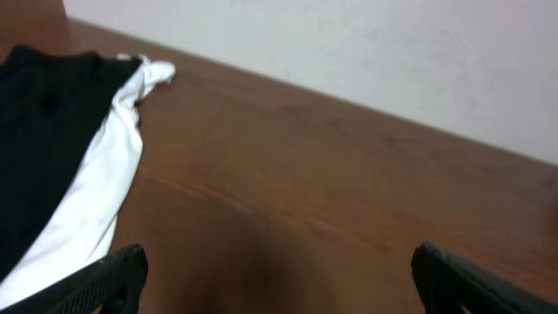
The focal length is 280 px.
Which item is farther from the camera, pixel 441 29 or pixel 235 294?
pixel 441 29

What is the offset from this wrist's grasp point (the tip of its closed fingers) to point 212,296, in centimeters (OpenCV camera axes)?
(-6.5, 10.1, 17.7)

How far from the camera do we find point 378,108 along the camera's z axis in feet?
2.041

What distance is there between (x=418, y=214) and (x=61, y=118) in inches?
20.07

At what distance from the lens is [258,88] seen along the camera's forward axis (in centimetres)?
57.0

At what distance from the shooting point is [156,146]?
0.395 metres

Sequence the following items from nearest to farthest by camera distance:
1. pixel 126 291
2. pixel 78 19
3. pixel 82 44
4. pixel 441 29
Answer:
1. pixel 126 291
2. pixel 441 29
3. pixel 82 44
4. pixel 78 19

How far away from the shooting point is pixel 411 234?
386mm

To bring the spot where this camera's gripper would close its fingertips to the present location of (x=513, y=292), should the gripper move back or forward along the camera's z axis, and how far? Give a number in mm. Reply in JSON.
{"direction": "back", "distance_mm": 35}

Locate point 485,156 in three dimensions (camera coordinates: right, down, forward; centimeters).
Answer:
(42.3, -0.2, 58.2)

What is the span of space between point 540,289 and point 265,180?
0.388 meters

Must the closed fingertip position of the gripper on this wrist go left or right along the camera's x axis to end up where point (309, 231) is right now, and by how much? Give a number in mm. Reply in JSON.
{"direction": "right", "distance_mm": 37}

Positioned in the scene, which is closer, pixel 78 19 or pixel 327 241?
pixel 327 241

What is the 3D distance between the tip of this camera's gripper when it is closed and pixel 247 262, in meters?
0.226

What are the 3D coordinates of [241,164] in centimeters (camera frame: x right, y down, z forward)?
(-5.6, 1.0, 40.8)

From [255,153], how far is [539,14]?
51.6 centimetres

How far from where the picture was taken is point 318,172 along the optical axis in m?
0.433

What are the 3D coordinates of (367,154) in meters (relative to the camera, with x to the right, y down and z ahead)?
(0.150, -0.005, 0.493)

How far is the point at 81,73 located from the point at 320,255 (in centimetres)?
44.7

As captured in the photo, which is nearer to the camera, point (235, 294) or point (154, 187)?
point (235, 294)

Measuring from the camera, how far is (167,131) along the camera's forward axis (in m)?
0.422

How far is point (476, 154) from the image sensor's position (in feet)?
1.895

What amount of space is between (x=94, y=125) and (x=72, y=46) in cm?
26.9

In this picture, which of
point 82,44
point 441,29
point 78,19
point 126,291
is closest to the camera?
point 126,291

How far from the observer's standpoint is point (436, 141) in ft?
1.896

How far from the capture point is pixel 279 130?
485 millimetres

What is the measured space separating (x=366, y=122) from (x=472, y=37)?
0.761 feet
